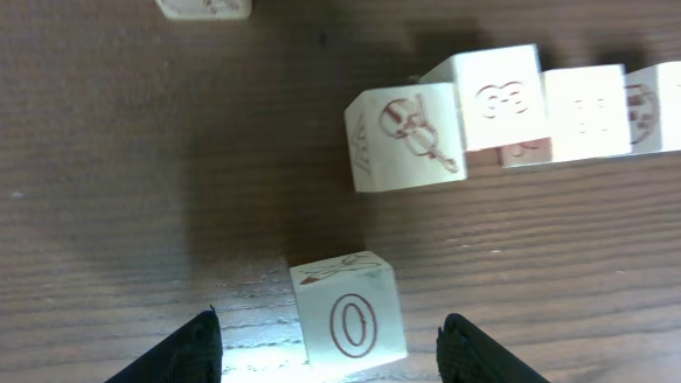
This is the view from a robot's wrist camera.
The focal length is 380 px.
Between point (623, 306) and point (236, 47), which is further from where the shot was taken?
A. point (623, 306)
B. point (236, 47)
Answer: A. point (623, 306)
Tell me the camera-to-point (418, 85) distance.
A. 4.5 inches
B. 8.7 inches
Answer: A. 4.5 inches
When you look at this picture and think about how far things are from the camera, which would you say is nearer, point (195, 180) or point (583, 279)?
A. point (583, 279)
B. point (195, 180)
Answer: B. point (195, 180)
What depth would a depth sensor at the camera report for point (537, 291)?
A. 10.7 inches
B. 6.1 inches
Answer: B. 6.1 inches
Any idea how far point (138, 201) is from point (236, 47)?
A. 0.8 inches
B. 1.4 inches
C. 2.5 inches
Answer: C. 2.5 inches
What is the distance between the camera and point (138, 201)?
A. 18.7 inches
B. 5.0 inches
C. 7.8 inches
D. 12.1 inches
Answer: B. 5.0 inches
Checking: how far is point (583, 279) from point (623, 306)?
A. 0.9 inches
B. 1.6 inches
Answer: A. 0.9 inches
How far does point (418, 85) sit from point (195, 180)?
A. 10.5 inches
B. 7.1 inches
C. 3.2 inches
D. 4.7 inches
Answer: C. 3.2 inches
